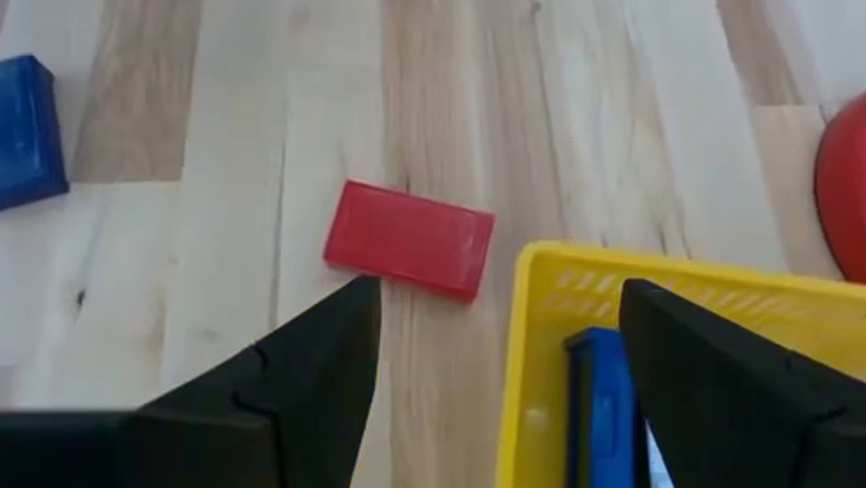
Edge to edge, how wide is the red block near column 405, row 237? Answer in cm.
3.4 cm
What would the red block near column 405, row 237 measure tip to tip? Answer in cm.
6.1 cm
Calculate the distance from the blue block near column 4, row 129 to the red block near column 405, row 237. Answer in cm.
16.9 cm
